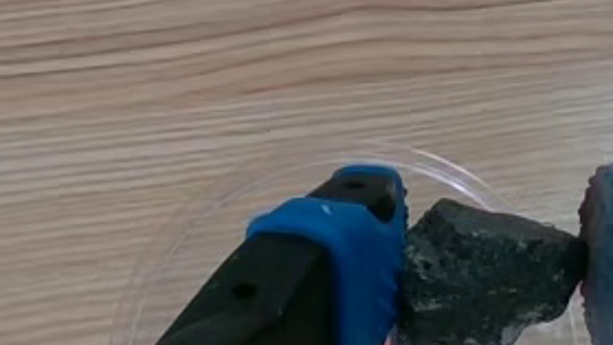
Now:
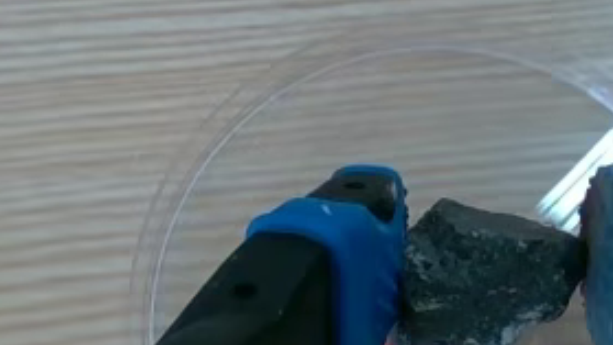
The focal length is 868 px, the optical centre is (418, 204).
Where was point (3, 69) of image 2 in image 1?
[6, 192]
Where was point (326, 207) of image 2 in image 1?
on the gripper
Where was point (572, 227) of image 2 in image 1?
moved
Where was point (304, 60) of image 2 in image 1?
[241, 175]
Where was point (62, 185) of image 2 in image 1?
[54, 281]
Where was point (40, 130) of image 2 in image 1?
[36, 239]
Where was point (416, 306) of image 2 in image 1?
moved
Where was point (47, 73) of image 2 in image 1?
[40, 194]
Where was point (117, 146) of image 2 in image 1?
[97, 248]
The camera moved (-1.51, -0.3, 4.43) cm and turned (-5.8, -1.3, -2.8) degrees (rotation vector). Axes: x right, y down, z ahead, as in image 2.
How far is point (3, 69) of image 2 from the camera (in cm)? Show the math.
Same point in image 1: (6, 192)
Lens distortion: small
With the camera's turn undone = (6, 192) rotated by (5.8, 1.3, 2.8) degrees = (30, 85)
Disparity in x = 30 - 3 = 27 px
Pixels from centre = 30 - 418 = -388 px
Depth = (focal length * move right - pixels from centre * move ahead) / disparity = (868 * (-1.51) - (-388) * 4.43) / 27 = (-1310.68 - (-1718.84)) / 27 = 408.16 / 27 = 15.1 cm
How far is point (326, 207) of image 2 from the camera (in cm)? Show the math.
Same point in image 1: it moves with the camera, so can't triangulate
Depth ~ 12.0 cm
